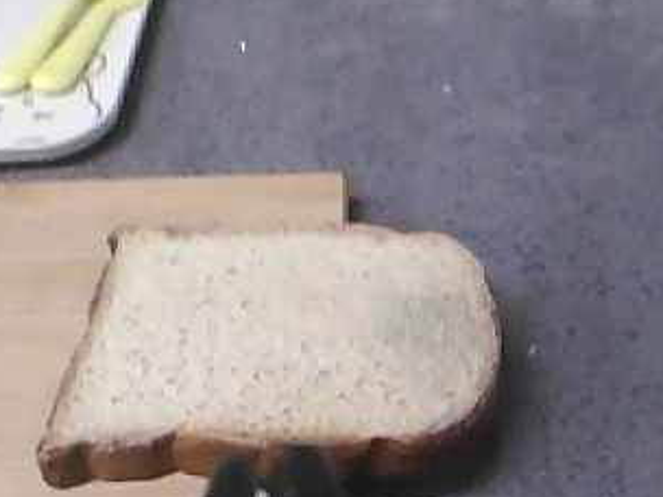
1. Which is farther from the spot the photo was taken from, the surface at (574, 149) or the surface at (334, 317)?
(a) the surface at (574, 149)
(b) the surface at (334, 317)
a
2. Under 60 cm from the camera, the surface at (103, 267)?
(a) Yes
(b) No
a
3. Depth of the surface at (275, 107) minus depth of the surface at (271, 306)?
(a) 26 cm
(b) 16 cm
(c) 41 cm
b
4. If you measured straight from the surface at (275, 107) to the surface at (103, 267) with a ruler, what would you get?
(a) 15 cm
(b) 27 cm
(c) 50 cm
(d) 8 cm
a
